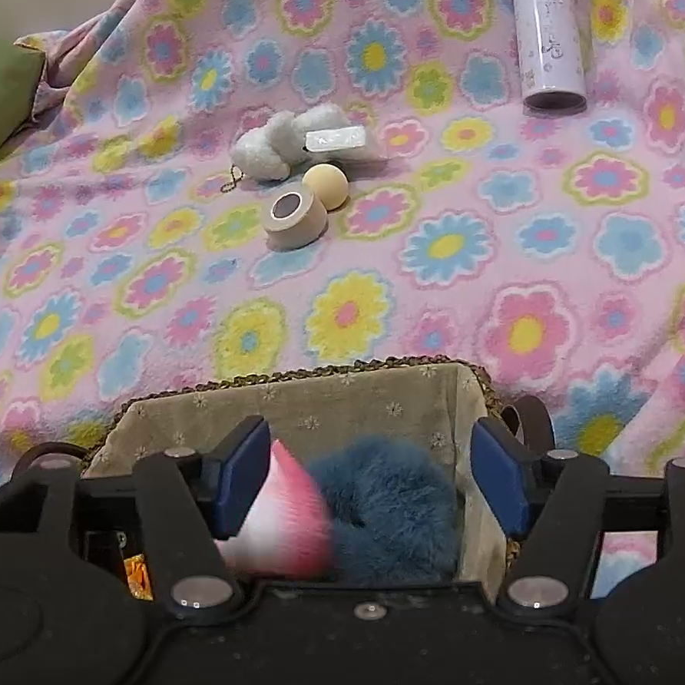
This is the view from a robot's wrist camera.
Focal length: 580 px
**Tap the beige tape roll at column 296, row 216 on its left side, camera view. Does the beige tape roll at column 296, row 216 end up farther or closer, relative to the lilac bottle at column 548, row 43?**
closer

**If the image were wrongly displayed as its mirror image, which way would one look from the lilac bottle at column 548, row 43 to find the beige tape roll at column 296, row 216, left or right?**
right

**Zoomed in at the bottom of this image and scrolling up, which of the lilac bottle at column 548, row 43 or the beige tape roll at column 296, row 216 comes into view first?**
the beige tape roll

